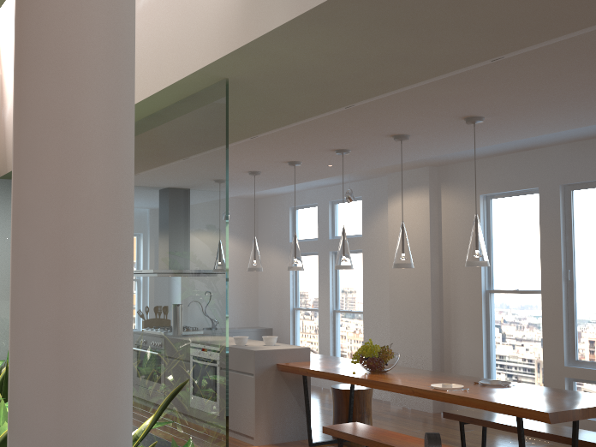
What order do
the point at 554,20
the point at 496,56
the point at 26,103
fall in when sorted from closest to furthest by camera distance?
the point at 26,103 → the point at 554,20 → the point at 496,56

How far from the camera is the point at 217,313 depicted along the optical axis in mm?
3057

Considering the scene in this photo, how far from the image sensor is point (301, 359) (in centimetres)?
693

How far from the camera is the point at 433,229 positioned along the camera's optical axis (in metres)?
8.51

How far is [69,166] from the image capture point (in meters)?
1.91

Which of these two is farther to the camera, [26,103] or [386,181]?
[386,181]

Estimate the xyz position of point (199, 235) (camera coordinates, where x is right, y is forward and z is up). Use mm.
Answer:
(-422, 3218, -53)

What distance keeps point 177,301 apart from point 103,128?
1.54 m

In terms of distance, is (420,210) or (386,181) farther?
(386,181)

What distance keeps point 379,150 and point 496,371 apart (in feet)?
9.63

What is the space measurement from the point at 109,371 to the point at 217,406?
1162 mm

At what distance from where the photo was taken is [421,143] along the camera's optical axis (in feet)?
19.9

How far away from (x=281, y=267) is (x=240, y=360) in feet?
14.4

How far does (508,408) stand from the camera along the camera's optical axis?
4.61 meters

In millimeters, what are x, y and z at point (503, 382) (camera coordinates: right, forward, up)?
(1477, 5546, -1144)

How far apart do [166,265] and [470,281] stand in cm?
524

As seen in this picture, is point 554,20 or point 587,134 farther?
point 587,134

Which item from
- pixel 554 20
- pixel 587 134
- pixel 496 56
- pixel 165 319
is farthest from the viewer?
pixel 587 134

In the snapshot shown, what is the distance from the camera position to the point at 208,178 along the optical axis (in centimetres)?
316

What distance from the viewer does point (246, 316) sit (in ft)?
38.0

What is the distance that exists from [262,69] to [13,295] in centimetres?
142

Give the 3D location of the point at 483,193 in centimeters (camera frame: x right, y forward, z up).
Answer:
(192, 803, 31)

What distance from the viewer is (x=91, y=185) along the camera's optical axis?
6.32ft
